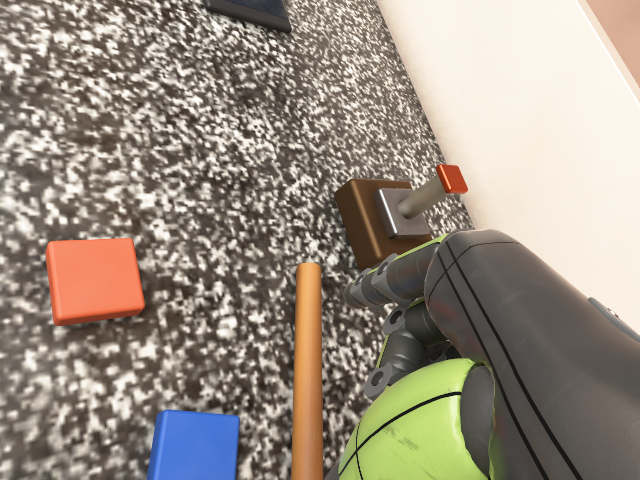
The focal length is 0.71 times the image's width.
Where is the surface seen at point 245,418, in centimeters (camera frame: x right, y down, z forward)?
(-5.3, 12.7, 32.7)

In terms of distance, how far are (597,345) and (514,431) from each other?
0.071 ft

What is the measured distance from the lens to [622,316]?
47.1cm

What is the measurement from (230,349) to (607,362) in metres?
0.297

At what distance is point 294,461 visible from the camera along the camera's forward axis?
316mm

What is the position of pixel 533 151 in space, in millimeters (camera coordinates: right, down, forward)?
(248, -103, 535)

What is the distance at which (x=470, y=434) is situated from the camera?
89mm

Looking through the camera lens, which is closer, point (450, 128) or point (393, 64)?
point (450, 128)

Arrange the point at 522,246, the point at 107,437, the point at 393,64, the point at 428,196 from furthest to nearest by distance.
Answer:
the point at 393,64
the point at 428,196
the point at 107,437
the point at 522,246

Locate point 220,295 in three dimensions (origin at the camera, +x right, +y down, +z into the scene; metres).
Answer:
(-0.077, 0.043, 0.357)

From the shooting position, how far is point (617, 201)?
1.541 ft

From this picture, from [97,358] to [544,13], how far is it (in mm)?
562

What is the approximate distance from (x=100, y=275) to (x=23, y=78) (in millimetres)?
170

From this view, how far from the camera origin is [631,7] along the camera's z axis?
82.8cm

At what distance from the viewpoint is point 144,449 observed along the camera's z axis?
28.4cm

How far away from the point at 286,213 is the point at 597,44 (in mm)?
369

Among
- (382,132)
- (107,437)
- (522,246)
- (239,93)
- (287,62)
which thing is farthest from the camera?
(382,132)

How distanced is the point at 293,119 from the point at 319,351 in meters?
0.256

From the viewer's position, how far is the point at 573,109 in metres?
0.499

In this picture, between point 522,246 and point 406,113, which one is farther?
point 406,113

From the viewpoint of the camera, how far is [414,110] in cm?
64.5

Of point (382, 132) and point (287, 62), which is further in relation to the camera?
point (382, 132)

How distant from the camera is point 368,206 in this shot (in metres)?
0.446
